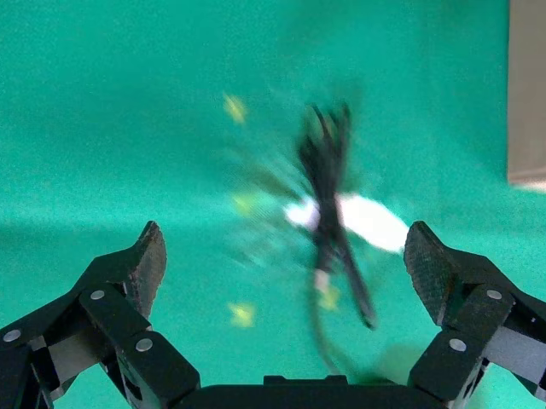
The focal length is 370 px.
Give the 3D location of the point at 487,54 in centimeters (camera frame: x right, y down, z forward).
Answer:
(18.5, -12.9, 32.7)

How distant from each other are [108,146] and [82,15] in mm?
90

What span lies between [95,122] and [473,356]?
9.29 inches

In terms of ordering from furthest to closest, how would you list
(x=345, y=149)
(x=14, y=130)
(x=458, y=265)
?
(x=345, y=149)
(x=14, y=130)
(x=458, y=265)

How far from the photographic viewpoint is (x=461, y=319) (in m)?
0.089

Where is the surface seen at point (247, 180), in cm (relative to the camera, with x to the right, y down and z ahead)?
(-1.8, -1.7, 25.7)

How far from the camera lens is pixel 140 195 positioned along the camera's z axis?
0.237m

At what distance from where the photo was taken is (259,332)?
0.812 ft

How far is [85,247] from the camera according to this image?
225 mm

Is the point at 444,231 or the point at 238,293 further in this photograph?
the point at 444,231

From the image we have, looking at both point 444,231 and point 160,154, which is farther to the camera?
point 444,231

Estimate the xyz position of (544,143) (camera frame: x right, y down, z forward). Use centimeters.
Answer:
(21.1, -4.7, 29.5)

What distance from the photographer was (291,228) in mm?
261

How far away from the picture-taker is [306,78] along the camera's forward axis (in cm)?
27.8

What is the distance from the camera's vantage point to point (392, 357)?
0.271 meters

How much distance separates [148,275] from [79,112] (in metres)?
0.161

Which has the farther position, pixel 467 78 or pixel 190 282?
pixel 467 78

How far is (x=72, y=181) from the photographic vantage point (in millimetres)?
227

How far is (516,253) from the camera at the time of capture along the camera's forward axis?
31.1cm

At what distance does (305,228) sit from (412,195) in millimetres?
91

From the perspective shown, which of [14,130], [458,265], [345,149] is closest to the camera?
[458,265]

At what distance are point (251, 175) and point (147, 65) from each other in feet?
0.334

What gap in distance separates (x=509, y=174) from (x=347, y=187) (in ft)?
0.484
